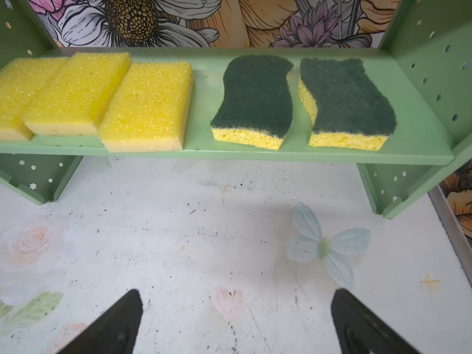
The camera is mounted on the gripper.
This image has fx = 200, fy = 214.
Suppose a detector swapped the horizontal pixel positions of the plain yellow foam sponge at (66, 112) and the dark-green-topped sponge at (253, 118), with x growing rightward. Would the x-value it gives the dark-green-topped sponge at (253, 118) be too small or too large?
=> too small
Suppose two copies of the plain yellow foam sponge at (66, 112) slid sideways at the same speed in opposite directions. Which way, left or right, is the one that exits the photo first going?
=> left
